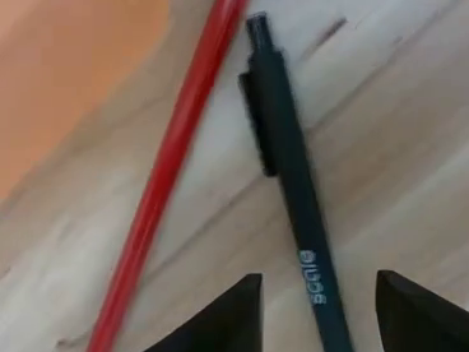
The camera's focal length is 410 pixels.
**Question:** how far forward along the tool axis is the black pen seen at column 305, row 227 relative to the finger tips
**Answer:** 19 millimetres or so.

